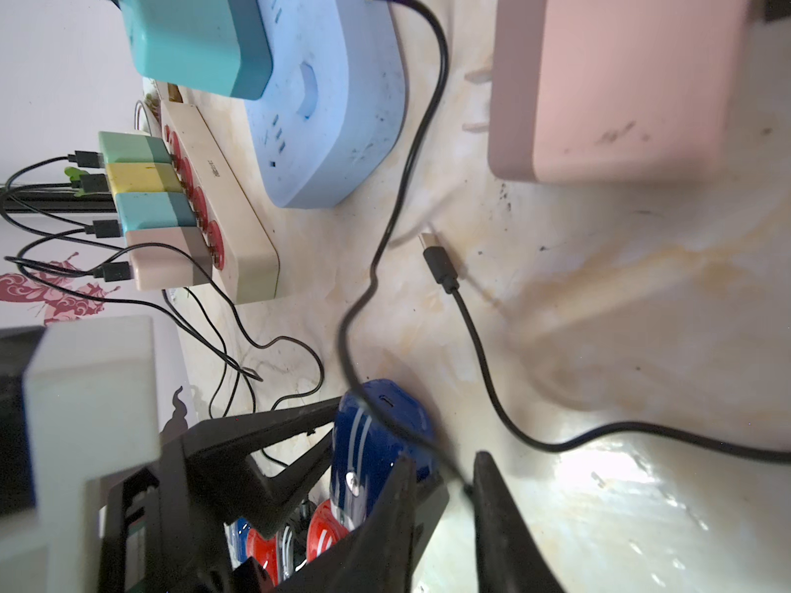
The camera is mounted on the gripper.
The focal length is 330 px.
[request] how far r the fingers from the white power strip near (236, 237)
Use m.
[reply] approximately 0.238 m
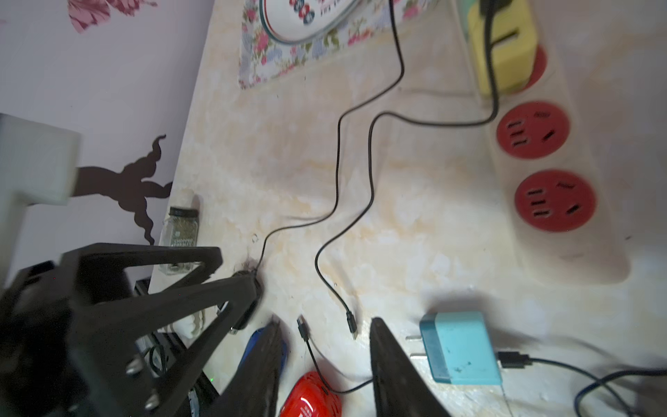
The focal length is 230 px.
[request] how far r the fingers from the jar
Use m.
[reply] approximately 0.393 m
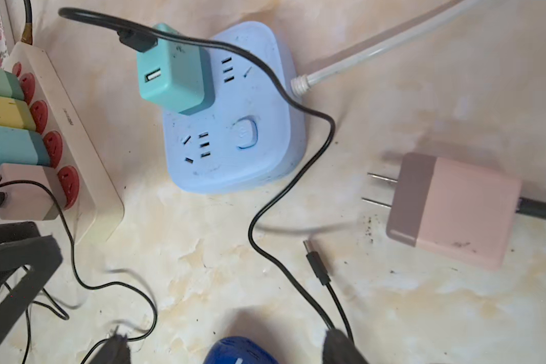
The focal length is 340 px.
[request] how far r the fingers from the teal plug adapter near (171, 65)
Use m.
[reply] approximately 0.147 m
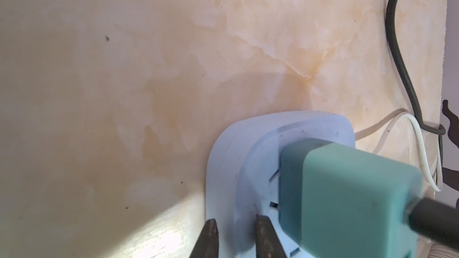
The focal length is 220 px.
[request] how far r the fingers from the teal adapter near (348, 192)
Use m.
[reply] approximately 0.050 m
